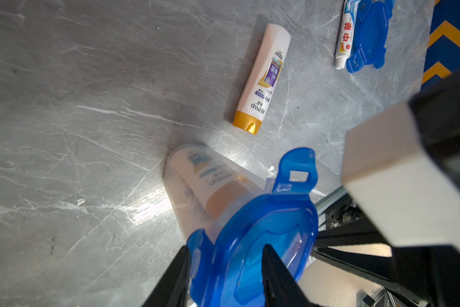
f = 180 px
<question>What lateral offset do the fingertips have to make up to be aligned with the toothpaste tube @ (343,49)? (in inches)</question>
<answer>right by 7.1 in</answer>
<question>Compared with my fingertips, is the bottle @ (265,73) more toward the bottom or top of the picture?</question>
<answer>top</answer>
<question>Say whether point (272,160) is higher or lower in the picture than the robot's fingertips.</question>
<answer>higher</answer>
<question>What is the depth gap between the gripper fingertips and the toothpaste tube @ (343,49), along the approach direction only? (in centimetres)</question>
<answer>24.7 cm</answer>
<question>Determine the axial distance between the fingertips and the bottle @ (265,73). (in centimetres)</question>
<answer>16.4 cm</answer>
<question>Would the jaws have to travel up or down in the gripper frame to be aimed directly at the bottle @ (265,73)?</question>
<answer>up</answer>
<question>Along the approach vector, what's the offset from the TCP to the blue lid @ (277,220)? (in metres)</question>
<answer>0.011 m</answer>
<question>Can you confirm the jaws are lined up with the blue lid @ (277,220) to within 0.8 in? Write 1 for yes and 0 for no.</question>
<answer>0</answer>
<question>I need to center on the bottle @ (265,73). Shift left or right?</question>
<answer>right</answer>
